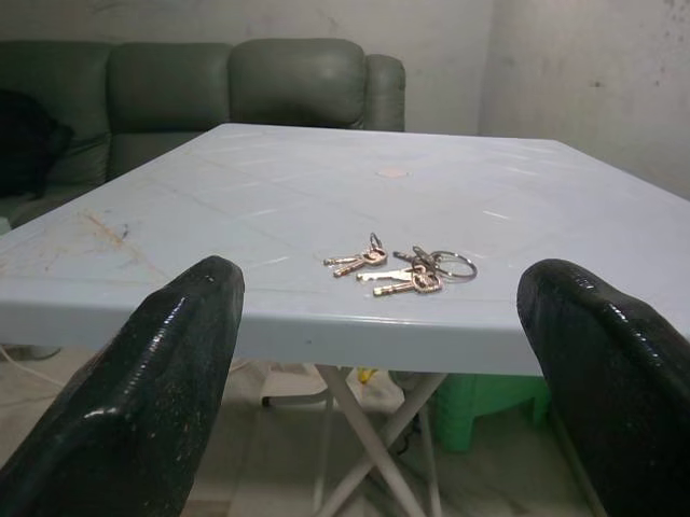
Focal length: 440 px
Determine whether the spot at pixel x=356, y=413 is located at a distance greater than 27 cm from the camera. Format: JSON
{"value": true}
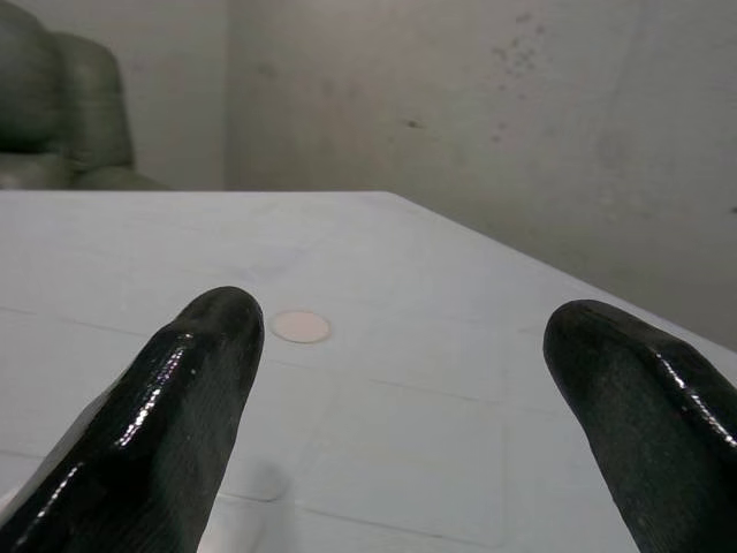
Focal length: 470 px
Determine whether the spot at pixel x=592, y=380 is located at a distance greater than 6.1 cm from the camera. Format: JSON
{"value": true}
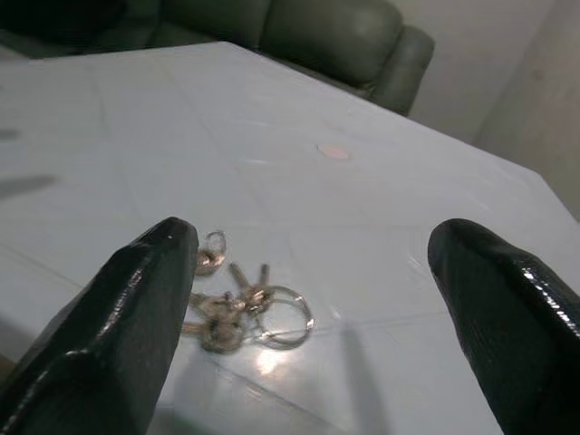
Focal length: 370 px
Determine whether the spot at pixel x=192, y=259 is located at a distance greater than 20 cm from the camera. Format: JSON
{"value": false}
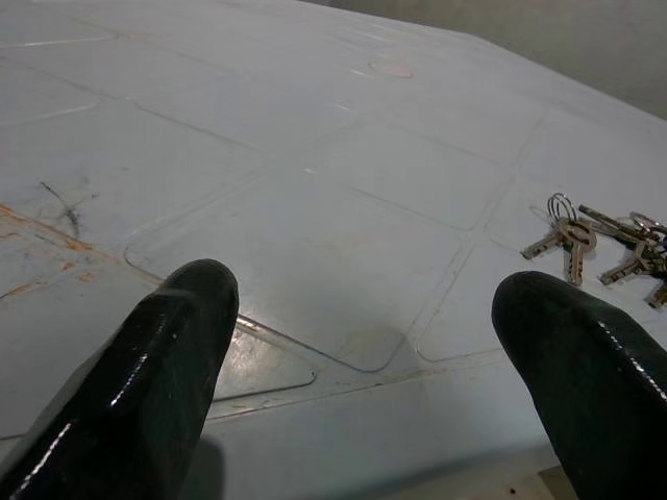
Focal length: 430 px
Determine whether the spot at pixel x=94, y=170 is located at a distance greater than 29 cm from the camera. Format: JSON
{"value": false}
